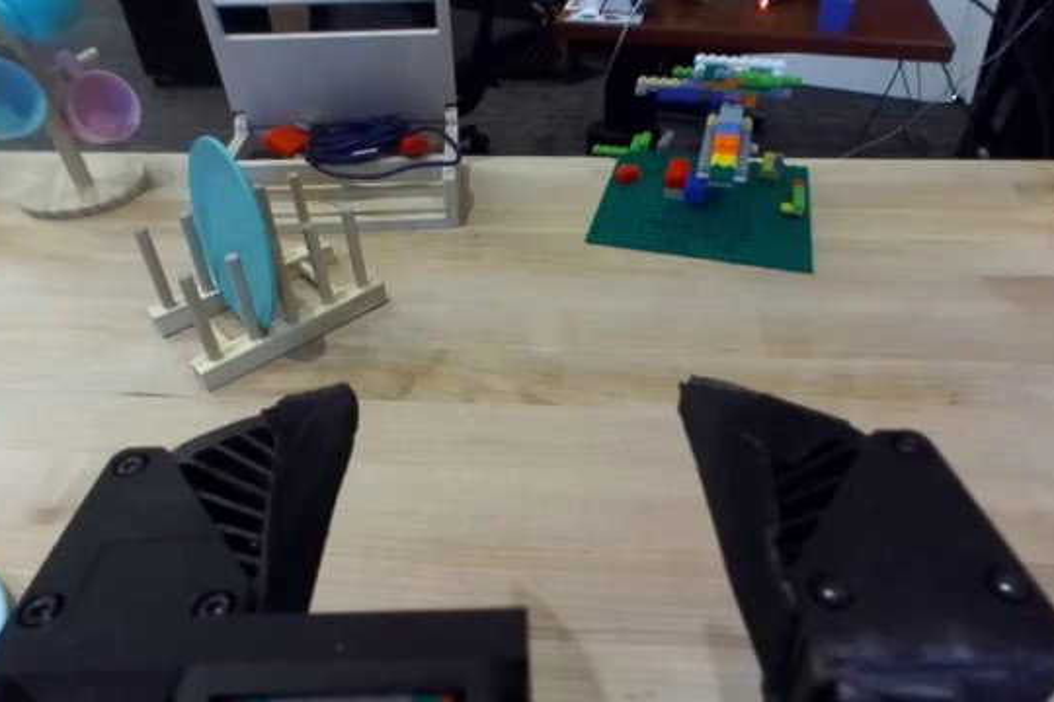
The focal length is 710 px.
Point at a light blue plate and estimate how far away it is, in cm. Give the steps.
Location: (221, 194)
Endpoints: (201, 137), (264, 325)
Apparent span = sqrt((264 - 201)**2 + (325 - 137)**2) = 198 px
True span ~ 11.2 cm
Depth = focal length * true span / apparent span = 710 * 11.2 / 198 = 40.2 cm
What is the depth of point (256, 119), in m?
0.594
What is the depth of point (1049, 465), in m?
0.363
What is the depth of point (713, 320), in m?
0.457
